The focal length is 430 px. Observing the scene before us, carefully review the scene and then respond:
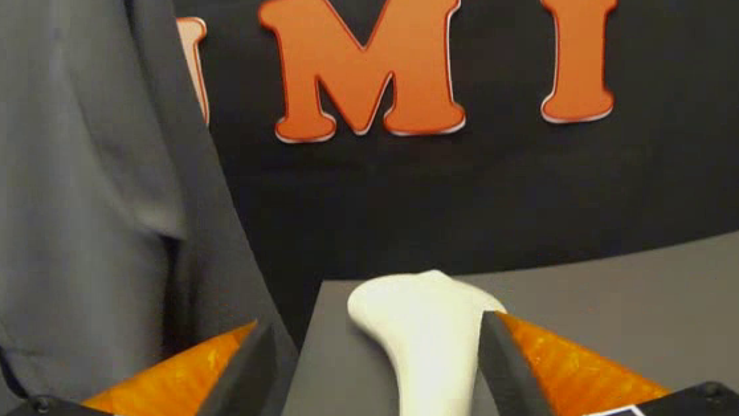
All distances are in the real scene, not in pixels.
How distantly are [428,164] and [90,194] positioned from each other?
754mm

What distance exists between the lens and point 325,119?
838 millimetres

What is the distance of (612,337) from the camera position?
280 millimetres

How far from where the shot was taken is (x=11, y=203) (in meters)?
0.184

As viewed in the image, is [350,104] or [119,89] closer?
[119,89]

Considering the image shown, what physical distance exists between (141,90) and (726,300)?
1.482 feet

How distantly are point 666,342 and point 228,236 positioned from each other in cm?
31.9

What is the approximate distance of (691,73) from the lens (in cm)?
72.9

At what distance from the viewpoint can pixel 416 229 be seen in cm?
95.2

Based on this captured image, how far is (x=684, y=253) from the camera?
0.357 meters

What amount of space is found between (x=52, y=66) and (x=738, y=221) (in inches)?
54.41

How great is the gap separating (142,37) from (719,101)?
3.663ft

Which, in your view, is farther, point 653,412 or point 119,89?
point 119,89

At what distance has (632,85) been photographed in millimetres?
759

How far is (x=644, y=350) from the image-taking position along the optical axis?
10.14 inches

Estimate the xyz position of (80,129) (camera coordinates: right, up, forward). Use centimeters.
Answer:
(-12.9, 3.5, 15.9)

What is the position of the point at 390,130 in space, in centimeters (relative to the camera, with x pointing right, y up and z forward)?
(4.0, 17.4, 84.2)

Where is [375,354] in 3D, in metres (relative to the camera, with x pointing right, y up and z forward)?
(0.004, -0.125, 0.306)

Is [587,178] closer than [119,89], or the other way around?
[119,89]

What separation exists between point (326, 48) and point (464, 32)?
0.266 metres

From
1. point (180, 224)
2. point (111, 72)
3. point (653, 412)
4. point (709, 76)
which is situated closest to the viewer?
point (653, 412)

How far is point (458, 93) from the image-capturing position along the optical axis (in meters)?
0.796

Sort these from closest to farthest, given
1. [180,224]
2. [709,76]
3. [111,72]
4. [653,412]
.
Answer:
[653,412]
[111,72]
[180,224]
[709,76]
